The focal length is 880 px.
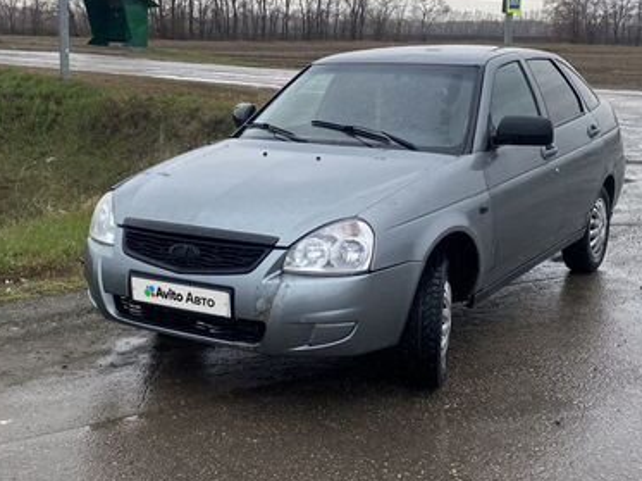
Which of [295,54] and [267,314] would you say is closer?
[267,314]

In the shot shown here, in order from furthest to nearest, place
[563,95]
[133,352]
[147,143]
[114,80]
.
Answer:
[114,80]
[147,143]
[563,95]
[133,352]

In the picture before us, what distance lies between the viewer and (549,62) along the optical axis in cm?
658

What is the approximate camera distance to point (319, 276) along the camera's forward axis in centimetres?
392

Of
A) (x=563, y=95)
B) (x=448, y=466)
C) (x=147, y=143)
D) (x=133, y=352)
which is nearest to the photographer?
(x=448, y=466)

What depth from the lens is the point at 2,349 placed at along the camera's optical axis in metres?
4.92

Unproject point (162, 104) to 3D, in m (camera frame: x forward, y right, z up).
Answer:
(17.02, -3.10, 2.66)

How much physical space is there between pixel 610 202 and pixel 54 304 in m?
4.35

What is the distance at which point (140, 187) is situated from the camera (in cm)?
448

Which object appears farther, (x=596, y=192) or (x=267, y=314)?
(x=596, y=192)

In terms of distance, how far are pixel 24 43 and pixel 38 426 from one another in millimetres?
40165

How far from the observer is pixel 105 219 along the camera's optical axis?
4.51 m

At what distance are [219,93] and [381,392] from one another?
14245 millimetres

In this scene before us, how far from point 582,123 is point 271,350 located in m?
3.60

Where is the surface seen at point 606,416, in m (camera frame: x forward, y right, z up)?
(4.31, 1.34, -0.82)

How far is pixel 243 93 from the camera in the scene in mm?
18133

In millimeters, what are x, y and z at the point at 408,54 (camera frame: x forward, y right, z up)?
(5732, 570, 1212)

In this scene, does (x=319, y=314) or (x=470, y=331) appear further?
(x=470, y=331)

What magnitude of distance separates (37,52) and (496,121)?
3042 centimetres

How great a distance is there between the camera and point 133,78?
20612mm

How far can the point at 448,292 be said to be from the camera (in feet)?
14.8

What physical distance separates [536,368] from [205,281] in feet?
6.51

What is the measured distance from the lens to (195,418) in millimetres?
4112
